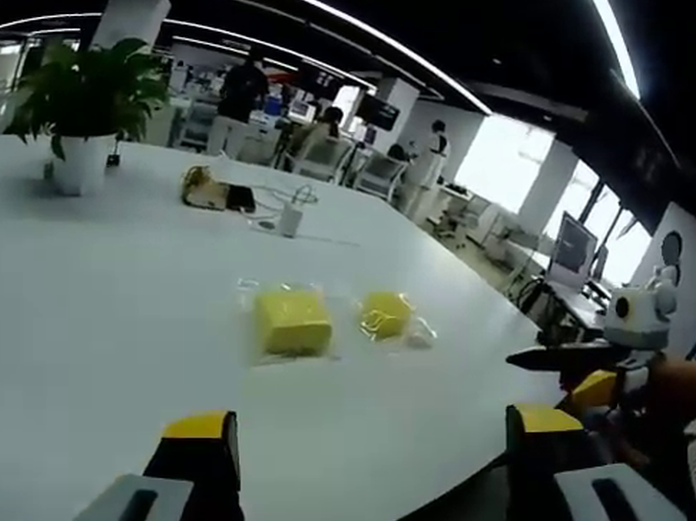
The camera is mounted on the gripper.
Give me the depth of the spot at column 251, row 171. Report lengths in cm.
~103.8 cm.
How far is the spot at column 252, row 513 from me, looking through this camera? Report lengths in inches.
~6.7 in.
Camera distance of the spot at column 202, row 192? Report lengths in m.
~0.606 m.
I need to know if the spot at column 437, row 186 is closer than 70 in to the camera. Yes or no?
No.
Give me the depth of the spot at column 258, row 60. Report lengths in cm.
~238.0 cm.
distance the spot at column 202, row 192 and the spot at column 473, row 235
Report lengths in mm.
~4925 mm.
